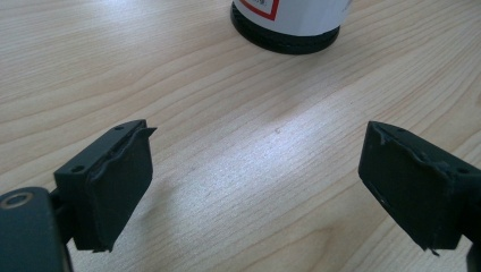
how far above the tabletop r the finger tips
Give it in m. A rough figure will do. 0.02 m
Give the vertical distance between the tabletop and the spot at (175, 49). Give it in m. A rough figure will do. 0.00 m
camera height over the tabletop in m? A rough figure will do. 0.11 m
